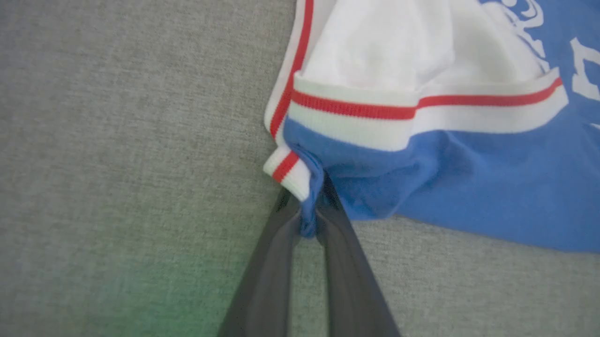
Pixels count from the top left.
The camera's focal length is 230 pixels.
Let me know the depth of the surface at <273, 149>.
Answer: 97 millimeters
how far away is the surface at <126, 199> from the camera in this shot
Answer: 86 millimeters
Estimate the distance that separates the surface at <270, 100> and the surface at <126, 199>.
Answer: 68 millimeters
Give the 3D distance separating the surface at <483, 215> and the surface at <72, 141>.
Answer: 178 millimeters
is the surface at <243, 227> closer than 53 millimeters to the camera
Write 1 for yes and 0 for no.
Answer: 0
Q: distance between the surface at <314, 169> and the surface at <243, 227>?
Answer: 37 millimeters
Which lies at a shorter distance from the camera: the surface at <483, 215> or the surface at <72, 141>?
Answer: The surface at <72, 141>
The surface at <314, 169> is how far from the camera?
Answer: 89 millimeters
